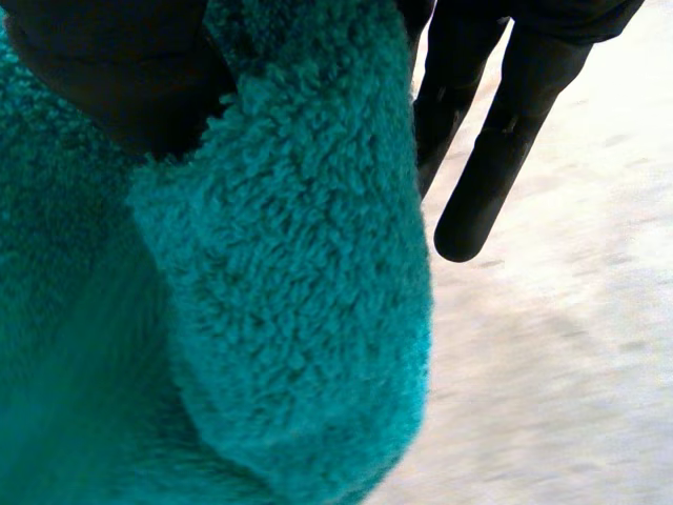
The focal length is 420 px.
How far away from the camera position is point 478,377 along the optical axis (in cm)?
49.3

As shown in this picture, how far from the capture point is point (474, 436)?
18.37 inches

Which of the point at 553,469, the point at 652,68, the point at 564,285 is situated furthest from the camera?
the point at 652,68

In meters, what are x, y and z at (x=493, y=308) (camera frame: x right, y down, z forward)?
(0.205, 0.076, 0.526)

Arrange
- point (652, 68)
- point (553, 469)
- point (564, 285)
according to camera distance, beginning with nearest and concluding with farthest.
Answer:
point (553, 469), point (564, 285), point (652, 68)

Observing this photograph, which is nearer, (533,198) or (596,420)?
(596,420)

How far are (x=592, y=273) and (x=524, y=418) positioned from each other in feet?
0.685

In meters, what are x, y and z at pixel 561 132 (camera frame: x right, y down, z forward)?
(0.348, -0.178, 0.627)

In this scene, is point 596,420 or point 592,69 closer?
point 596,420

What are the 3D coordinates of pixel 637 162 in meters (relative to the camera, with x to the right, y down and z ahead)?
(0.437, -0.124, 0.588)

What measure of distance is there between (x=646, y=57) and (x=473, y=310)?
1.729ft

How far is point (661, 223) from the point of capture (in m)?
0.545

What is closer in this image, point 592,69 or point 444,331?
point 444,331

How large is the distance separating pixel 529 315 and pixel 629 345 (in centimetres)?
11.4

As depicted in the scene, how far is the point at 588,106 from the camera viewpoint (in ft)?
2.098

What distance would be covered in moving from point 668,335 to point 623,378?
0.080 m

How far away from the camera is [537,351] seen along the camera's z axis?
49.7cm

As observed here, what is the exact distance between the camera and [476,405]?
0.480m

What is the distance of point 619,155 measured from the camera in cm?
59.7

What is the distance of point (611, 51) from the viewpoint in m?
0.681

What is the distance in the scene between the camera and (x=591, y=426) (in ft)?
1.495

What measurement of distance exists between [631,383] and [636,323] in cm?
7.4

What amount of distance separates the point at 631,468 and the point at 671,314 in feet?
0.623
